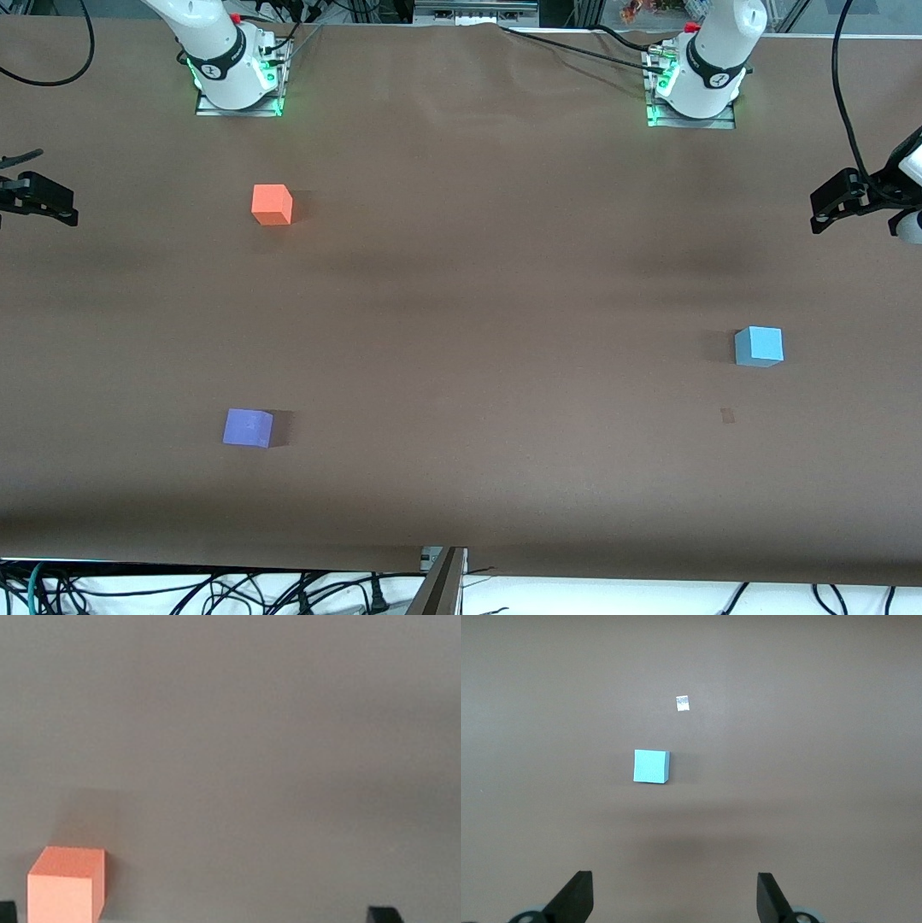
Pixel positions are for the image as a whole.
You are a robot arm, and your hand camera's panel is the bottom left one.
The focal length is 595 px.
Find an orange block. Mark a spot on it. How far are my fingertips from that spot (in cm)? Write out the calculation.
Where the fingertips would meet: pixel (197, 917), depth ≈ 16.4 cm
Orange block: pixel (65, 891), depth ≈ 54.7 cm
Ahead = object depth − fingertip depth = 54.7 − 16.4 = 38.3 cm
Right of the fingertips ≈ -14.8 cm
Down from the fingertips ≈ 11.6 cm
Total distance = √(ahead² + right² + down²) = √(38.3² + (-14.8)² + 11.6²) = 42.7 cm
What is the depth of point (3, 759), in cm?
57.7
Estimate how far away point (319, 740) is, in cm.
57.4
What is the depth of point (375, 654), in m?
0.56
